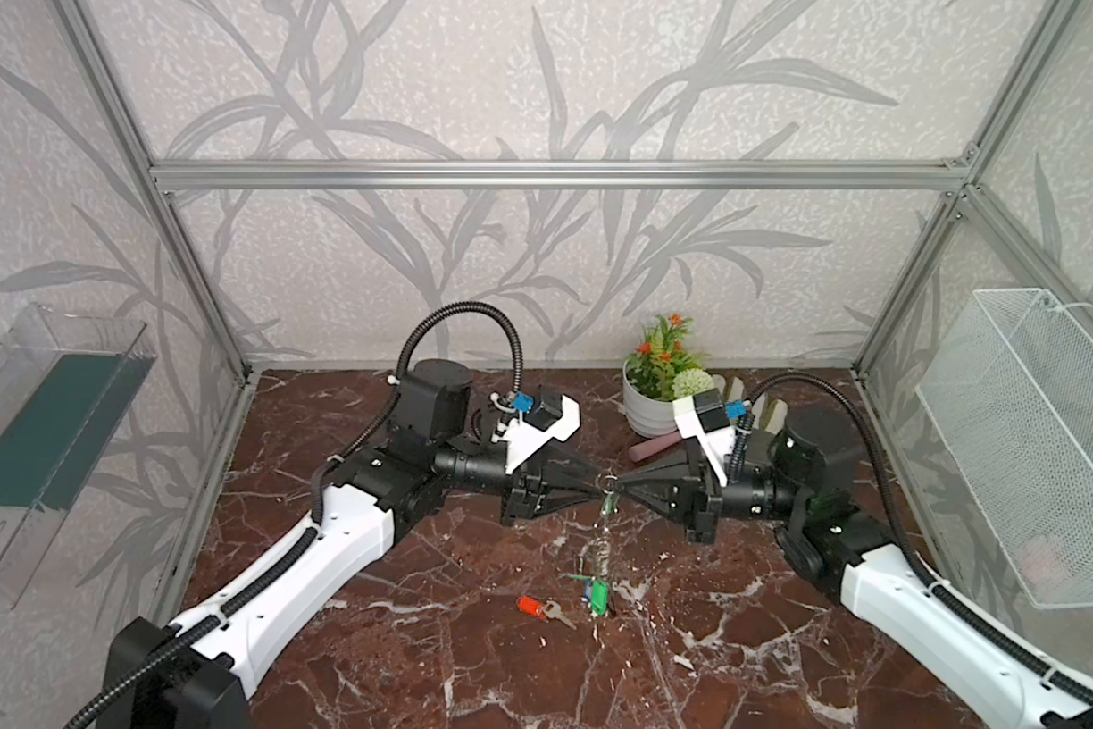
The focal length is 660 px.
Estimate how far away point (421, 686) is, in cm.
86.7
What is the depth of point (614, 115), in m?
0.93
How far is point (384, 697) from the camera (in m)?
0.86
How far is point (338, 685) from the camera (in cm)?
86.8
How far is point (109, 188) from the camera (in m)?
0.91
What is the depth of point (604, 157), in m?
0.98
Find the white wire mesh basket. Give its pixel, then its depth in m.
(1085, 496), 0.647 m
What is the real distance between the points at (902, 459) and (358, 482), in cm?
100.7
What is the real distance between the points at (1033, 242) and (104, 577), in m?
1.33
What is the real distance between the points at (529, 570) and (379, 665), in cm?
24.6
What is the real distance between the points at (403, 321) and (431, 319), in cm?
64.9
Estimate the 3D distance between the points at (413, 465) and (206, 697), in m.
0.27
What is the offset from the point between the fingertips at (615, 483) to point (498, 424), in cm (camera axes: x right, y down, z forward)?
-12.0, -6.2, -6.6
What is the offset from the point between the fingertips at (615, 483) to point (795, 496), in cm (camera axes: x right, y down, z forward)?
17.0, 0.8, -4.5
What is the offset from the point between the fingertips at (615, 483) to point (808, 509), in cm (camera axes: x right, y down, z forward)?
17.1, 1.8, -7.4
